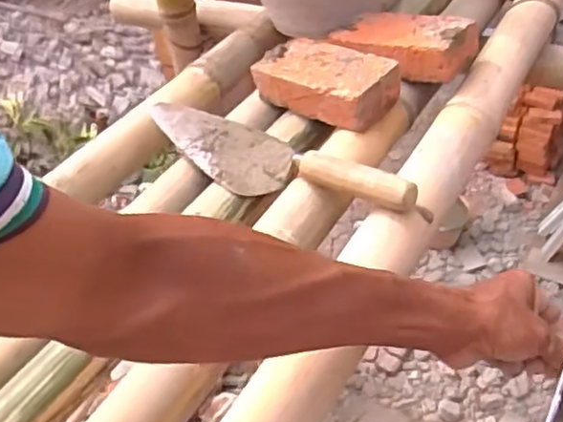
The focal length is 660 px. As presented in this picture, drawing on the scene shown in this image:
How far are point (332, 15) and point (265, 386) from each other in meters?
0.50

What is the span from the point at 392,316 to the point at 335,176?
0.614ft

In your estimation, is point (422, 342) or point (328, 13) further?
point (328, 13)

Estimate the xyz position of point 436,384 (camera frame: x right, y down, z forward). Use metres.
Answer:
(0.634, 0.706, 2.681)

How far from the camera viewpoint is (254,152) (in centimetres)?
69.3

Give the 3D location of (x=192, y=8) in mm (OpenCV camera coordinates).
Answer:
(-141, -327, 1068)

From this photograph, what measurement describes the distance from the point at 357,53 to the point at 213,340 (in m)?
0.43

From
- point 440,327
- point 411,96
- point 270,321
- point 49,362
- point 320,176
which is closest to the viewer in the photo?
point 270,321

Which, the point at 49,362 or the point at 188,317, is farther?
the point at 49,362

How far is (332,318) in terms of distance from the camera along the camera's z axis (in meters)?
0.42

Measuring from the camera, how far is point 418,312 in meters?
0.46

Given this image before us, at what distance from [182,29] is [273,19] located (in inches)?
11.16

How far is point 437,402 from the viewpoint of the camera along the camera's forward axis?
2.62 m

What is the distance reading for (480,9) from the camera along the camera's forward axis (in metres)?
0.90

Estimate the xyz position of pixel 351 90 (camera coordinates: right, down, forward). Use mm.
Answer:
(72, -124, 666)

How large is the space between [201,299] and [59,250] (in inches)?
4.23

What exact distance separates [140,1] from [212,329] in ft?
2.97

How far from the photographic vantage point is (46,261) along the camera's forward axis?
0.879ft

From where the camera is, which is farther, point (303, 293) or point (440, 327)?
point (440, 327)

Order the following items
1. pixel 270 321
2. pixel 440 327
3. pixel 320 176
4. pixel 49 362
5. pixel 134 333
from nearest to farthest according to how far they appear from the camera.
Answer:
pixel 134 333 → pixel 270 321 → pixel 440 327 → pixel 49 362 → pixel 320 176

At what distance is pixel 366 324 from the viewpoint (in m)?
0.44

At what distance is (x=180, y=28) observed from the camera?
1.09m

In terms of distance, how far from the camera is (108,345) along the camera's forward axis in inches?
13.83
